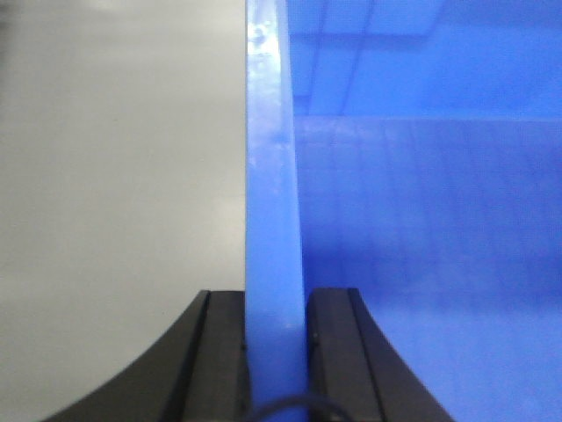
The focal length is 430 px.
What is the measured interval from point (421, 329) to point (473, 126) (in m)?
0.162

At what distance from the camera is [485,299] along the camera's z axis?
28.0 centimetres

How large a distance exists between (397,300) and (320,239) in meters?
0.062

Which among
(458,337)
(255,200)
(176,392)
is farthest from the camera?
(458,337)

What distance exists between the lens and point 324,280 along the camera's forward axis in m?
0.280

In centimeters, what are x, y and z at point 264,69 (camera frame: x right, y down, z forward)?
(-0.2, -3.7, 13.2)

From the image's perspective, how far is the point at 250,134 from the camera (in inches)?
4.78

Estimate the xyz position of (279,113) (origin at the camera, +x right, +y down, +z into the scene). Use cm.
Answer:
(0.2, -2.2, 12.2)

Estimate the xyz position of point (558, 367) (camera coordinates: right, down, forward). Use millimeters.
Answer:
(172, 105, 260)

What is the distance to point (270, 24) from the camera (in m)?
0.152

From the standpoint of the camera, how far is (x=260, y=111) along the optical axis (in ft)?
0.393

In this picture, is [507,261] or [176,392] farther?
[507,261]

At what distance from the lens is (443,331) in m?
0.273

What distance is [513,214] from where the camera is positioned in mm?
309

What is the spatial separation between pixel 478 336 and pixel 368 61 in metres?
0.186

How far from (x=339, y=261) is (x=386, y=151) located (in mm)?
93

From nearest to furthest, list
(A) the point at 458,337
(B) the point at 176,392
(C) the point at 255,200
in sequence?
(B) the point at 176,392
(C) the point at 255,200
(A) the point at 458,337

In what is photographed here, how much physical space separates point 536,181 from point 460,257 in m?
0.096

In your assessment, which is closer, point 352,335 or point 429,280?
point 352,335

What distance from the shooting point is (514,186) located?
0.321m

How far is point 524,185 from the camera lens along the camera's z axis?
32.3 centimetres

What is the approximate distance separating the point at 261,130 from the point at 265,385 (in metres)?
0.063
